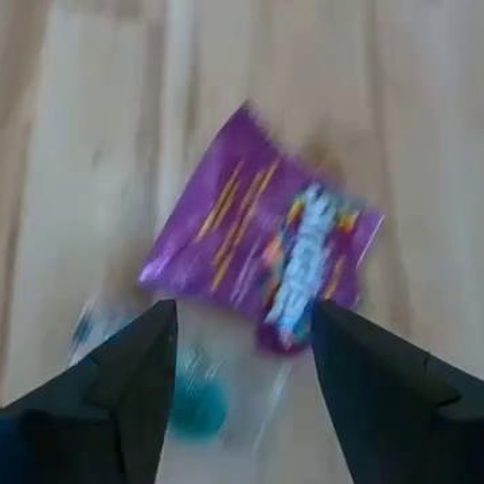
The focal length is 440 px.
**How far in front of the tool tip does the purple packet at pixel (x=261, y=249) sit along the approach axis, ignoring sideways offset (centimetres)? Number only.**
4.9

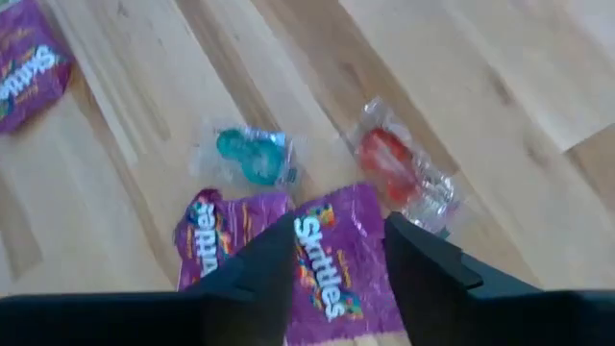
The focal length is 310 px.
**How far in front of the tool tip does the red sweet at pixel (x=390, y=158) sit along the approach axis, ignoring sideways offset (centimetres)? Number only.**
7.3

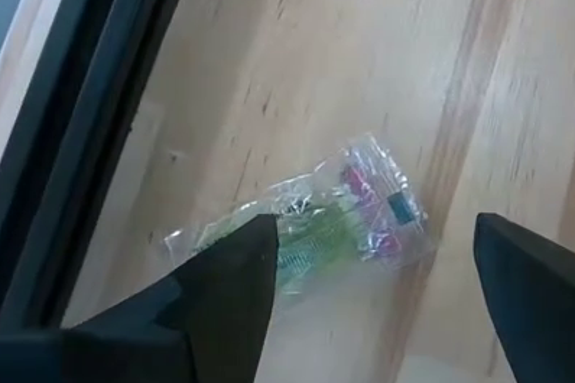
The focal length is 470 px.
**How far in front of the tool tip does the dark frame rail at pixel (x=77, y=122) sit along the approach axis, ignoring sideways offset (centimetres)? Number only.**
2.2

